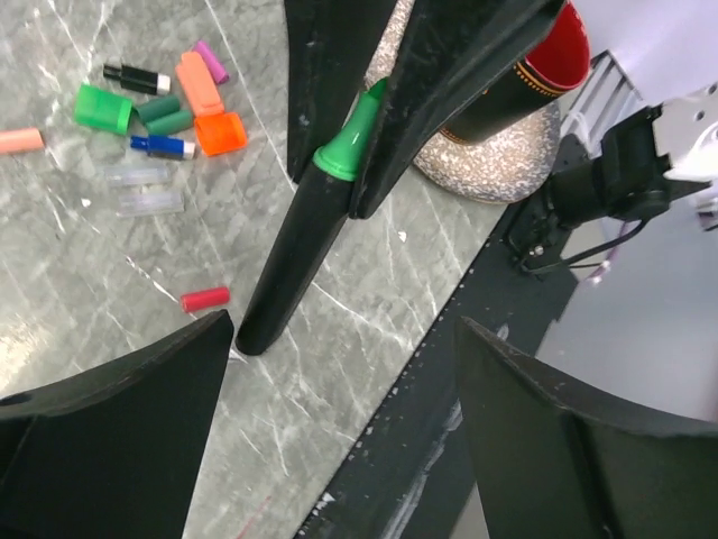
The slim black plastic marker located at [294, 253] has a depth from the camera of 13cm.
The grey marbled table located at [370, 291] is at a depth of 37cm.
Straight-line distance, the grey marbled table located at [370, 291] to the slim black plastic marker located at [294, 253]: 24cm.
